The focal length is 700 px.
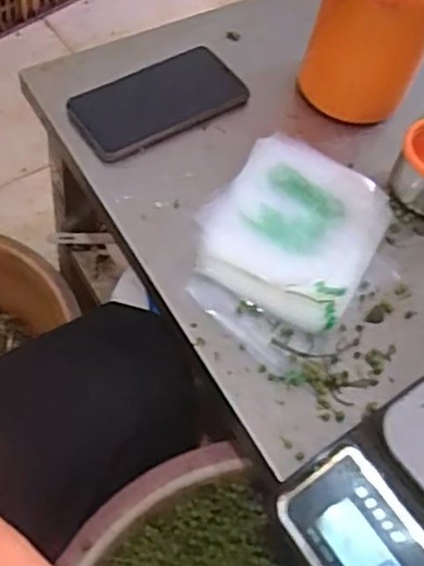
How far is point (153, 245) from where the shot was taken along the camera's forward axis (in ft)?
1.738

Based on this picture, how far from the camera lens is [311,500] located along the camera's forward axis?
42.9 centimetres

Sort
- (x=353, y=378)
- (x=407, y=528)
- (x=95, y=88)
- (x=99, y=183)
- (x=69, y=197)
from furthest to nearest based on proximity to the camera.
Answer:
(x=69, y=197)
(x=95, y=88)
(x=99, y=183)
(x=353, y=378)
(x=407, y=528)

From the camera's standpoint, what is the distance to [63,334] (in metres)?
0.527

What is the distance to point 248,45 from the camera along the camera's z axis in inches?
27.35

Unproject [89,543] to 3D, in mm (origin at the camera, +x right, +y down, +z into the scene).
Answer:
(-86, 179, 502)

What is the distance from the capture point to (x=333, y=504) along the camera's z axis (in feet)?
1.396

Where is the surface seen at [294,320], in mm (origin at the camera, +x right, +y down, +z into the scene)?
(57, 25, 503)

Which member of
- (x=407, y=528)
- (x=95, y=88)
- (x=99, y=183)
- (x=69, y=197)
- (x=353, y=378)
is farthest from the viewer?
(x=69, y=197)

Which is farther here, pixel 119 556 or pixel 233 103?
pixel 233 103

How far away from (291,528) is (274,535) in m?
0.118

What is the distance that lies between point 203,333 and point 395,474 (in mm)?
151

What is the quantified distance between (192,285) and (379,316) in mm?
139

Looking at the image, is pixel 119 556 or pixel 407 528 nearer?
pixel 407 528

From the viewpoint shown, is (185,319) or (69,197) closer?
(185,319)

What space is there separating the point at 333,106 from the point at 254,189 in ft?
0.409

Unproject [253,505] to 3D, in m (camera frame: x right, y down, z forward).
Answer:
(0.029, 0.163, 0.544)

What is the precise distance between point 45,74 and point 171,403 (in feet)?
1.045

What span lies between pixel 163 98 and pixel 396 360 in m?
0.301

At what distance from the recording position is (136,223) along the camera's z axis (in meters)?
0.539

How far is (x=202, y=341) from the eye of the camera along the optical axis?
1.612 ft

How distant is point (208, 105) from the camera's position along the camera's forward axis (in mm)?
625

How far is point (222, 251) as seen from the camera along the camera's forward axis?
51.8 centimetres
